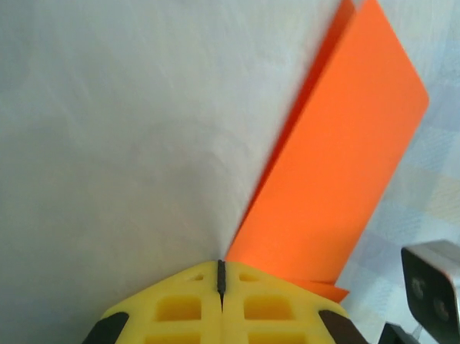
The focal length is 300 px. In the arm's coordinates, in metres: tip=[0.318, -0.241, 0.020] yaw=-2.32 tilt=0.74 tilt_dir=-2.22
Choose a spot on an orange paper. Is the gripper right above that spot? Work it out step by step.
Orange paper: pixel (328, 173)
Where the gripper would land: (216, 274)
Error right in the picture ≈ 0.057 m
Error up in the picture ≈ 0.019 m
Picture right, in the arm's axes = (cos(yaw), sin(yaw)) = (cos(-2.32), sin(-2.32)) = (-0.681, -0.732)
Picture up, in the arm's axes = (-sin(yaw), cos(yaw)) = (0.732, -0.681)
Move = error right · picture right + error up · picture up = 0.057 · (-0.681, -0.732) + 0.019 · (0.732, -0.681) = (-0.025, -0.055) m
Goal = tip + move = (0.318, -0.241) + (-0.025, -0.055) = (0.293, -0.296) m
Length of the move = √((-0.025)² + (-0.055)²) = 0.060 m
Lined up (within 0.02 m)? 0.060 ≥ 0.02, so no
